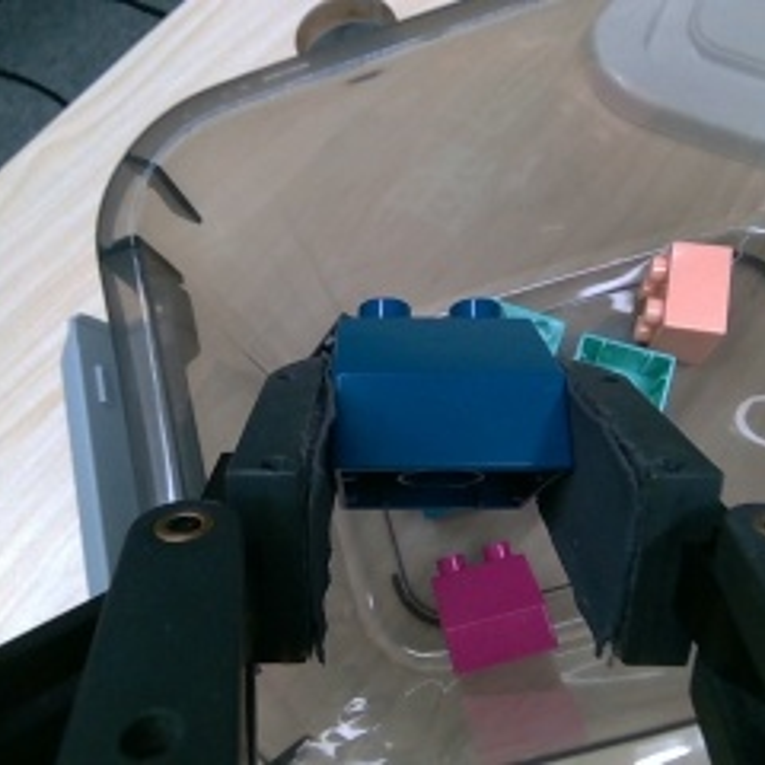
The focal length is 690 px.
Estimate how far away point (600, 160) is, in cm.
29.0
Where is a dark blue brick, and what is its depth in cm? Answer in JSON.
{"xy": [441, 409], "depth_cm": 9.8}
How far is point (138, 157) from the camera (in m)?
0.162
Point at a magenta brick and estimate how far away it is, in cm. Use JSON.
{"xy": [489, 607], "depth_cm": 20.5}
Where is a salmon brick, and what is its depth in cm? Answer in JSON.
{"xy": [696, 294], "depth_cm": 23.0}
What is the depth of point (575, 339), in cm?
26.6
